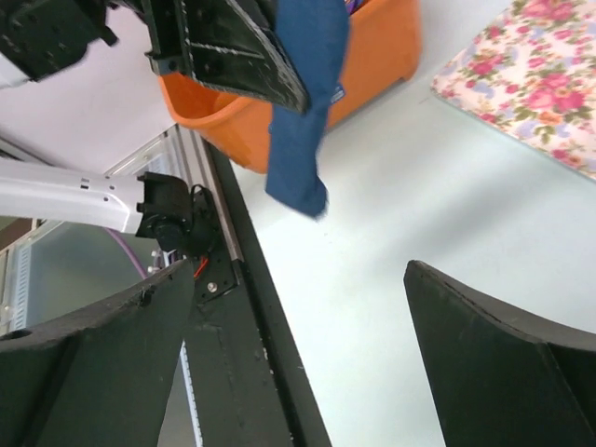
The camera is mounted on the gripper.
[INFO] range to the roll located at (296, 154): 22 cm
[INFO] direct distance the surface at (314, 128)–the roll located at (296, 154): 2 cm
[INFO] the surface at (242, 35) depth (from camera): 20 cm
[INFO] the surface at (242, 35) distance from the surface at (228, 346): 41 cm
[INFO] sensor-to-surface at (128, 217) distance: 44 cm
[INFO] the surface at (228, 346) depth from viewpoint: 50 cm
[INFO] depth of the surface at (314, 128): 21 cm
